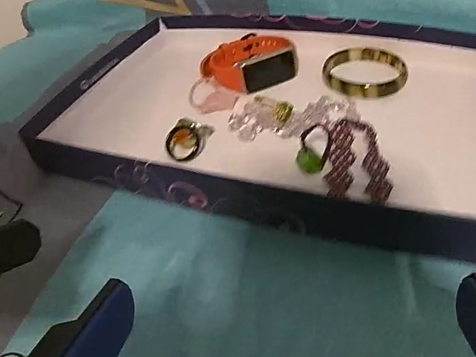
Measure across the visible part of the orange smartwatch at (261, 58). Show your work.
Physical size ≈ 6.5 cm
Endpoints: (210, 77), (294, 47)
Apparent size = sqrt((294 - 210)^2 + (77 - 47)^2) = 89 px
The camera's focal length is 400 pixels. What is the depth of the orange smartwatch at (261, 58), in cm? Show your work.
Depth = focal length * physical size / apparent size = 400 * 6.5 / 89 = 29.2 cm
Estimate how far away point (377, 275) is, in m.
0.167
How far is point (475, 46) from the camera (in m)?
0.273
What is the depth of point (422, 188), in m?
0.200
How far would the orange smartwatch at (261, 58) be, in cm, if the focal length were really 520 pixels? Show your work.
Depth = focal length * physical size / apparent size = 520 * 6.5 / 89 = 38.0 cm
